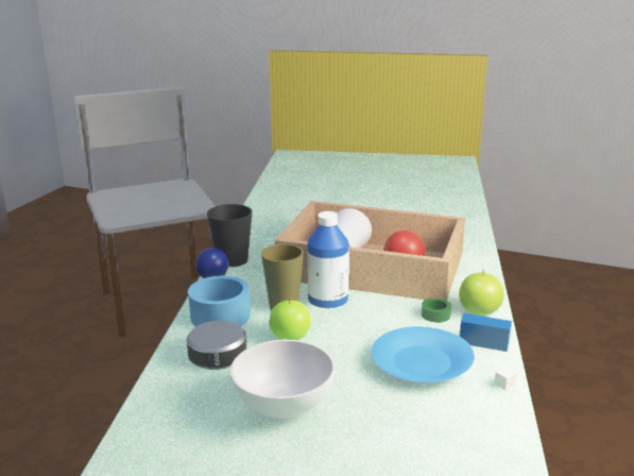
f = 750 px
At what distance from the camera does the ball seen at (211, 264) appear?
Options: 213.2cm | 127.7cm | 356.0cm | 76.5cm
127.7cm
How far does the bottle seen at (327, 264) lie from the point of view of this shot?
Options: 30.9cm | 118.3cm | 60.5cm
118.3cm
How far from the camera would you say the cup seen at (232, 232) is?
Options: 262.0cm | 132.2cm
132.2cm
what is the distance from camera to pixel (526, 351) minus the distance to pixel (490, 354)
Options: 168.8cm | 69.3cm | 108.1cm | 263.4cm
168.8cm
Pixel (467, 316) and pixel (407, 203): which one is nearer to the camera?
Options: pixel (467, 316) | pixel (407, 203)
pixel (467, 316)
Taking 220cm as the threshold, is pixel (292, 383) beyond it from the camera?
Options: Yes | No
No
